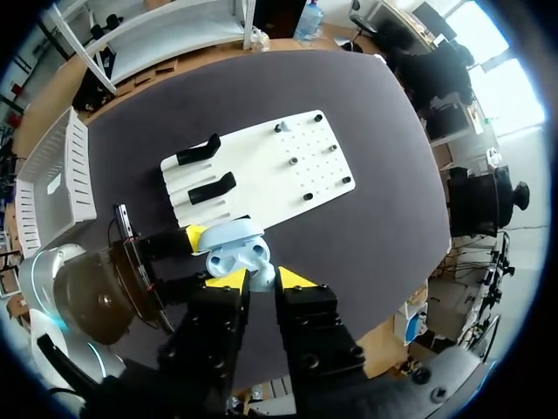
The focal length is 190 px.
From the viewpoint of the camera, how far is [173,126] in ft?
0.878

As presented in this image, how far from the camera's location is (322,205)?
0.298 meters

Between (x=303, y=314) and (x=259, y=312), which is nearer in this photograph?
(x=303, y=314)

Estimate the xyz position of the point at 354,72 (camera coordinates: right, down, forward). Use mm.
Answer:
(220, -336, 343)

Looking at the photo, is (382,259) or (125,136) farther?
(382,259)

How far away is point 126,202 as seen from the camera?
0.245 metres

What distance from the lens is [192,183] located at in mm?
260

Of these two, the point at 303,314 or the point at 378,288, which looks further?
the point at 378,288

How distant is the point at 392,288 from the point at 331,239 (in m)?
0.222

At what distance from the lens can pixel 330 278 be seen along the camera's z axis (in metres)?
0.294

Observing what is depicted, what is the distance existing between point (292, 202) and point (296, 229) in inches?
1.72

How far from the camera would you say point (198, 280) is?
0.145 meters

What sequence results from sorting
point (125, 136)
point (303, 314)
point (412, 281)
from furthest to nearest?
point (412, 281), point (125, 136), point (303, 314)

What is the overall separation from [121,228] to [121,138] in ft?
0.783

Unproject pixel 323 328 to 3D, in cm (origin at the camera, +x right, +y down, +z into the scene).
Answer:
(2.2, 5.1, 6.1)

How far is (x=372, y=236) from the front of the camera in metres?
0.313

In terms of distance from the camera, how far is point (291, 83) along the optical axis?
308mm

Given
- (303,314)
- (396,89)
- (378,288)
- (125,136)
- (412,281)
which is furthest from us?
(396,89)

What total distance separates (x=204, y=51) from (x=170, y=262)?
159.2cm

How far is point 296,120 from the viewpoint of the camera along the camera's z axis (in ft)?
0.970

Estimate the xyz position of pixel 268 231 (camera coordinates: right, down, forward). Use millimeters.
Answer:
(0, 43, 280)

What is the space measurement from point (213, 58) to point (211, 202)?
4.630 ft

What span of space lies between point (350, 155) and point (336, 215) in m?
0.117
